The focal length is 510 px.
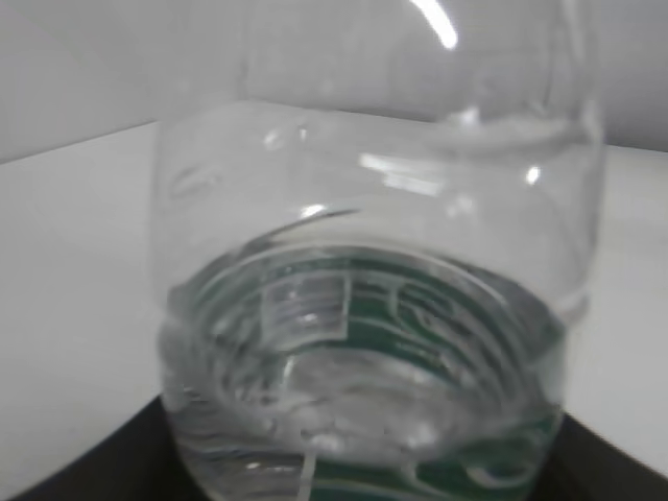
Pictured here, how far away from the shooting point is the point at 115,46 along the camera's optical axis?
0.511 meters

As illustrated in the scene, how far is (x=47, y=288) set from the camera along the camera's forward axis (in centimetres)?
25.8

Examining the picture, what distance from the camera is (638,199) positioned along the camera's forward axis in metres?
0.439

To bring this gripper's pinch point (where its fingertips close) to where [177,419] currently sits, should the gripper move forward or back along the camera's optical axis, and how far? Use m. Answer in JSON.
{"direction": "back", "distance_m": 0.033}

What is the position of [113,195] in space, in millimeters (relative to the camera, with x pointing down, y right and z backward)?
(-28, -161, -377)

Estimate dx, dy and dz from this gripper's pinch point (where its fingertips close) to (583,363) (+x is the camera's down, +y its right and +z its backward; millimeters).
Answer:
(22, 107, -108)

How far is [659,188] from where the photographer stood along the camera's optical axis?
470 millimetres

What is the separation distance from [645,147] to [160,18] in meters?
0.570

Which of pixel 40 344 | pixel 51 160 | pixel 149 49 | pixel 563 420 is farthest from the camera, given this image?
pixel 149 49

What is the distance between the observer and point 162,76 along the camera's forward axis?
1.903ft

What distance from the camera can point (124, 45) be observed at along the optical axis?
52.2cm

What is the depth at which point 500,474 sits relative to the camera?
0.094 m

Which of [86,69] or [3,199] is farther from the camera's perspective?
[86,69]

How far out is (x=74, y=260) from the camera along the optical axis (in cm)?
28.7

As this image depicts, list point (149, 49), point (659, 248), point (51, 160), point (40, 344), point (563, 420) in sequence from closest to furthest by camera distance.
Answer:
point (563, 420)
point (40, 344)
point (659, 248)
point (51, 160)
point (149, 49)

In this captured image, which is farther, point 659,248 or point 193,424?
point 659,248

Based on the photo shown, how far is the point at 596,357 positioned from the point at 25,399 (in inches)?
9.21

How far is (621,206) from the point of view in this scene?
42.2 cm

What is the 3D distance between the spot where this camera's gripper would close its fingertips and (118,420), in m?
0.105

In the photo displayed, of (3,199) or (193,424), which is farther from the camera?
(3,199)

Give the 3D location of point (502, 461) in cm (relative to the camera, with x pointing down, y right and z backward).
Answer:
(4.1, 3.0, -9.2)

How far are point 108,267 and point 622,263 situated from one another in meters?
0.306

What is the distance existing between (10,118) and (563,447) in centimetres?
48.2

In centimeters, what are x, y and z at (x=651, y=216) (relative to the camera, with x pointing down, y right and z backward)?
(-1.3, 24.8, -40.4)

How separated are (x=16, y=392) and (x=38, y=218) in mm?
173

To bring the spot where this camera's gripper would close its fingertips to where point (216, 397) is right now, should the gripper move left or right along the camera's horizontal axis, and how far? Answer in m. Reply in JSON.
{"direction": "left", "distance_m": 0.026}

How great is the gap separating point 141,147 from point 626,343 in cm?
42.9
